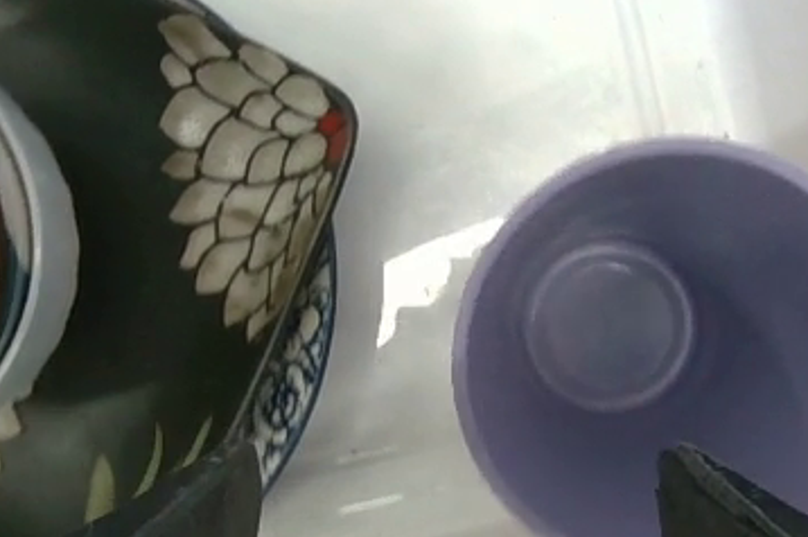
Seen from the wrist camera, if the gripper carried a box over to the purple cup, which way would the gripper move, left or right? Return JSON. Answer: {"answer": "right"}
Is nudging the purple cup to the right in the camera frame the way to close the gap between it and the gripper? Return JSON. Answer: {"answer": "no"}
